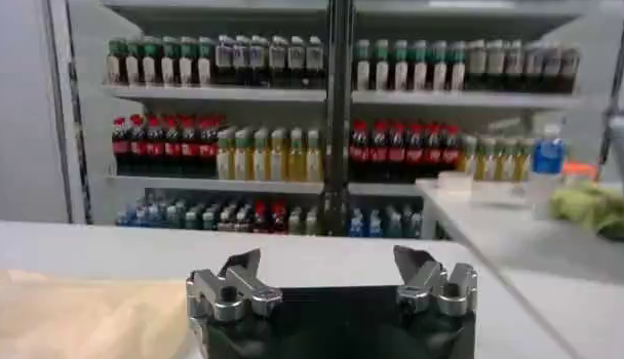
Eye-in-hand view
Of point x=617, y=209 and the shirt @ x=82, y=320, the one sitting further away is point x=617, y=209.
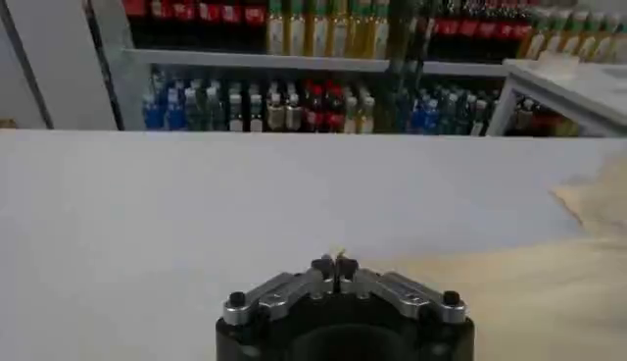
Of the T-shirt @ x=549, y=295 and the tabletop @ x=197, y=206, the one sitting further away is the tabletop.
